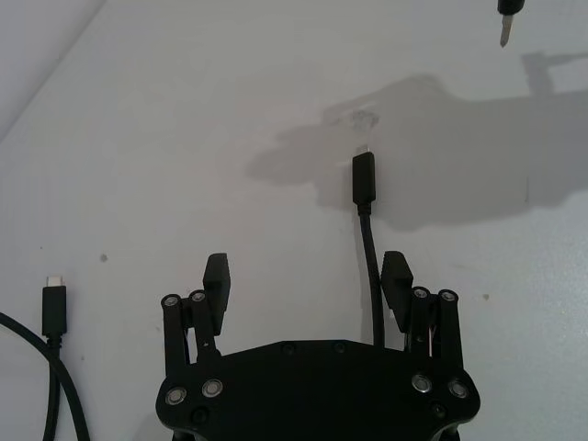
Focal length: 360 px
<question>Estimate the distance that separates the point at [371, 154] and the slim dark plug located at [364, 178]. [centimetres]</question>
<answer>1.7 centimeters</answer>
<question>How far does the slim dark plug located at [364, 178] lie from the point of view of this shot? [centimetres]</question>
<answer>20.6 centimeters</answer>
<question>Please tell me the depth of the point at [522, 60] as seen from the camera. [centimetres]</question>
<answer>21.2 centimeters</answer>
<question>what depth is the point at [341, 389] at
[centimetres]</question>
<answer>9.7 centimeters</answer>
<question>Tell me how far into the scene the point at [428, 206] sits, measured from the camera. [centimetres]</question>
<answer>19.7 centimeters</answer>
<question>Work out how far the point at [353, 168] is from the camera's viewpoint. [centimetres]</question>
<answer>21.3 centimeters</answer>
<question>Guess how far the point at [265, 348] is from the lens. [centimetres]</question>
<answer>11.0 centimeters</answer>
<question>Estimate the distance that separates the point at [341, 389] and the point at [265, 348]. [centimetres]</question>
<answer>2.6 centimeters</answer>
